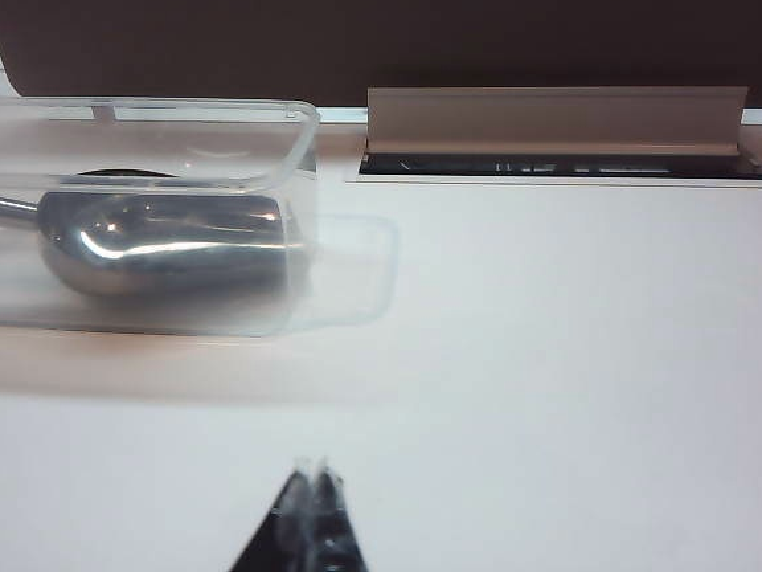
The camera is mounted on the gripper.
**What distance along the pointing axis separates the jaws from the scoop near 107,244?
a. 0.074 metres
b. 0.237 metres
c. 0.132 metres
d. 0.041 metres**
b. 0.237 metres

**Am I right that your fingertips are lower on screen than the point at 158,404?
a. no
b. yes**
b. yes

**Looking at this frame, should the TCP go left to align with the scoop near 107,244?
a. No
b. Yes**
b. Yes

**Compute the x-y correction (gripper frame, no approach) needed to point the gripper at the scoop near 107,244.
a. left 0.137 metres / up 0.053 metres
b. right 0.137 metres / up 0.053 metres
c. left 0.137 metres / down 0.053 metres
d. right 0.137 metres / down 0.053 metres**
c. left 0.137 metres / down 0.053 metres

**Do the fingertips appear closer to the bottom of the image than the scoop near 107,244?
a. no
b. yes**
b. yes

